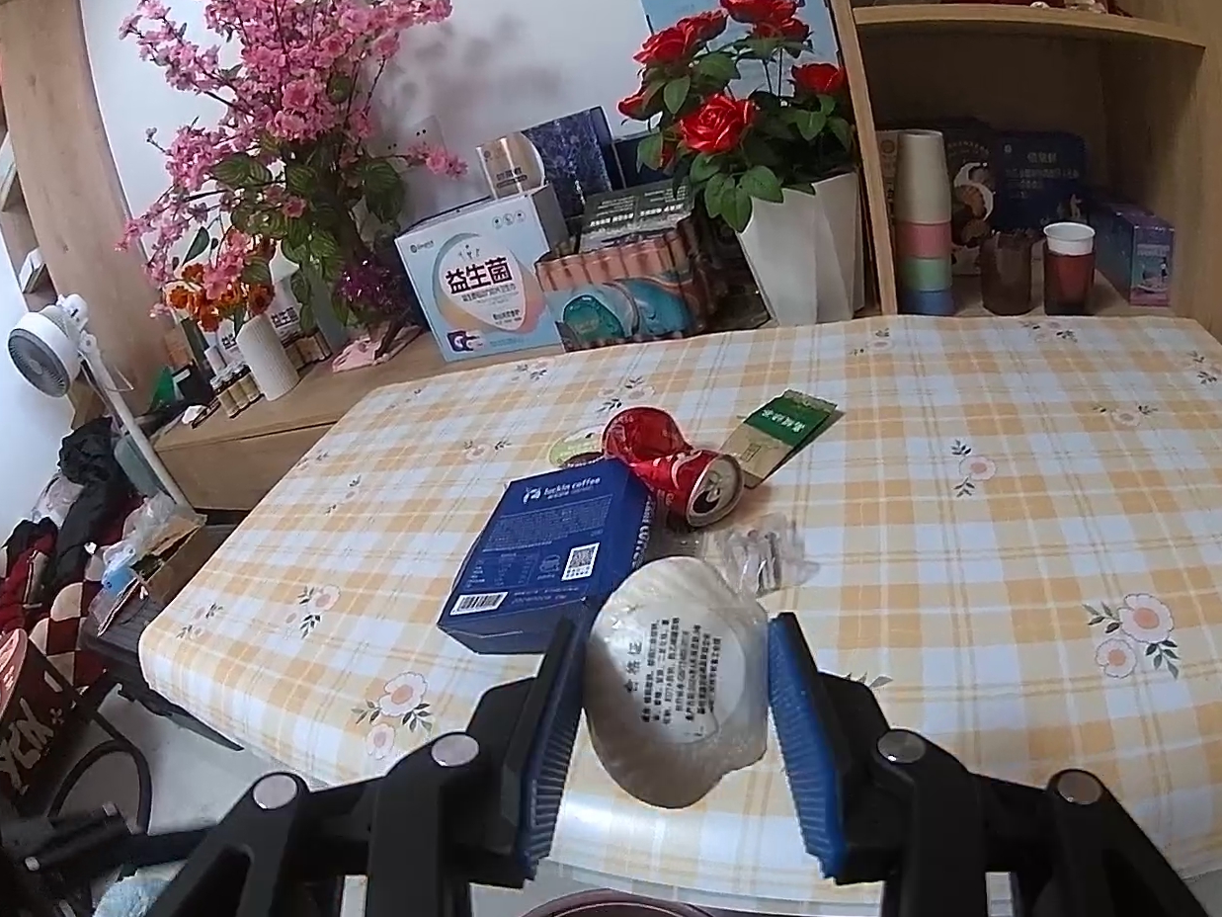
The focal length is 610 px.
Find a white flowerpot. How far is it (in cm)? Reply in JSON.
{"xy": [803, 247], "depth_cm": 65.3}
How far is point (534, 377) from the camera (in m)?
0.74
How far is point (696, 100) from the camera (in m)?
0.55
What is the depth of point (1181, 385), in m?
0.43
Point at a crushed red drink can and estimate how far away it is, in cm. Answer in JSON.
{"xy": [699, 483], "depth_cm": 41.0}
